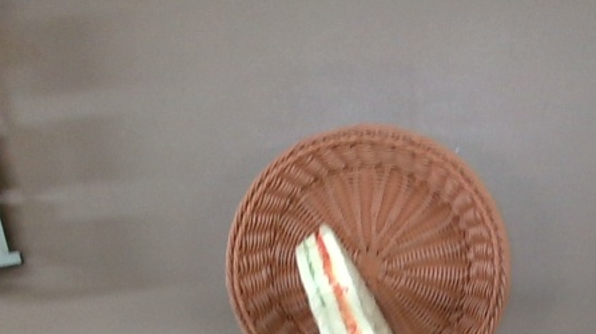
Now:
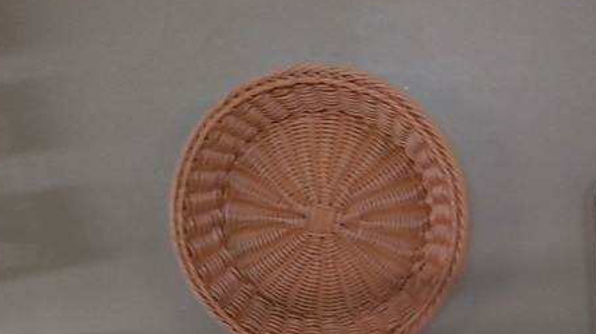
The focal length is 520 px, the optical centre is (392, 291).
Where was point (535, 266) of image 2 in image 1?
[565, 324]
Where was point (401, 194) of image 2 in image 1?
[445, 248]
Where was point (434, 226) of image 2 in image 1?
[474, 280]
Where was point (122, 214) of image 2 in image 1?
[175, 246]
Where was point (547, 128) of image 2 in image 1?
[586, 197]
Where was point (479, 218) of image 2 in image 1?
[515, 275]
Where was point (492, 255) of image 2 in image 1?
[525, 311]
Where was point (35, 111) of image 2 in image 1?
[105, 145]
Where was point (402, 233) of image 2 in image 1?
[443, 284]
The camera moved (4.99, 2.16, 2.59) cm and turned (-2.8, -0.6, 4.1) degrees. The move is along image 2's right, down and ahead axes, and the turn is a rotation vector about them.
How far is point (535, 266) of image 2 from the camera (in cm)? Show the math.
Match in image 1: (565, 324)
Lens distortion: small
Corrected for the turn = (565, 324) rotated by (2.8, 0.6, -4.1) degrees = (572, 286)
Parallax in x = 572 - 535 = 37 px
Pixels from centre = 572 - 392 = 180 px
Depth = (focal length * move right - pixels from centre * move ahead) / parallax = (520 * 4.99 - 180 * 2.59) / 37 = (2594.8 - 466.2) / 37 = 2128.6 / 37 = 57.5 cm
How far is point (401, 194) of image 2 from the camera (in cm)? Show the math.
Match in image 1: (445, 248)
Lens distortion: small
Corrected for the turn = (445, 248) rotated by (2.8, 0.6, -4.1) degrees = (447, 218)
Parallax in x = 447 - 401 = 46 px
Pixels from centre = 447 - 392 = 55 px
Depth = (focal length * move right - pixels from centre * move ahead) / parallax = (520 * 4.99 - 55 * 2.59) / 46 = (2594.8 - 142.45) / 46 = 2452.35 / 46 = 53.3 cm
